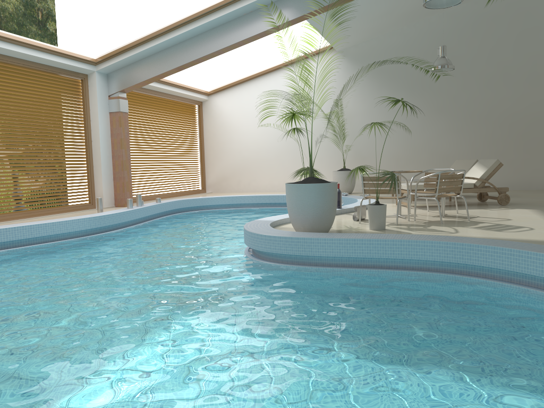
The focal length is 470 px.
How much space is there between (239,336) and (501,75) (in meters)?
12.0

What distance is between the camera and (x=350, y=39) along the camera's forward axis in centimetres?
1305

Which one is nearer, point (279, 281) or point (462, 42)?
point (279, 281)

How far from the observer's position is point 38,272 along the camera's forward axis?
17.7 feet

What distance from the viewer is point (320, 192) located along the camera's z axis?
564 cm

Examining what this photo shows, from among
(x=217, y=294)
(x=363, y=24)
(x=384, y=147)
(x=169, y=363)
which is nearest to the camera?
(x=169, y=363)

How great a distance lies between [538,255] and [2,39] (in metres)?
8.73

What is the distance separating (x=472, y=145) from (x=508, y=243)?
30.3 feet

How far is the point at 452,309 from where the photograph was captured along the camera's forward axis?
3594mm

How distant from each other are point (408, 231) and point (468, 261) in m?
1.36

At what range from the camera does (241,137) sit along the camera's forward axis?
1516 centimetres

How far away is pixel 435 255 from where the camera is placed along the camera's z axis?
186 inches

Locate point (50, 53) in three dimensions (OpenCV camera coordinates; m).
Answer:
(-4.34, -2.94, 9.23)

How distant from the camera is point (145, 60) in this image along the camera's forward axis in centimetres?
1041

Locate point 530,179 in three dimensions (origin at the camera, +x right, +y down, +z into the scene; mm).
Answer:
(6839, -640, 12467)

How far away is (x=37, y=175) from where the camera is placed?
377 inches

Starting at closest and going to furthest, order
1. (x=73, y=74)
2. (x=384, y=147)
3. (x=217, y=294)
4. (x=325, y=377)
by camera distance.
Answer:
(x=325, y=377) < (x=217, y=294) < (x=73, y=74) < (x=384, y=147)

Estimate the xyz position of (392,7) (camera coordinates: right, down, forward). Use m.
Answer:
(2.92, -4.76, 11.39)

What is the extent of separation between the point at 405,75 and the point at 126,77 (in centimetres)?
759

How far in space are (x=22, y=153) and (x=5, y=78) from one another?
55.7 inches

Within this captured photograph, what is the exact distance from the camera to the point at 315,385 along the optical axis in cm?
244

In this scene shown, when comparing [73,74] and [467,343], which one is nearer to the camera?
[467,343]

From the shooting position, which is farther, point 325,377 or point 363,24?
point 363,24
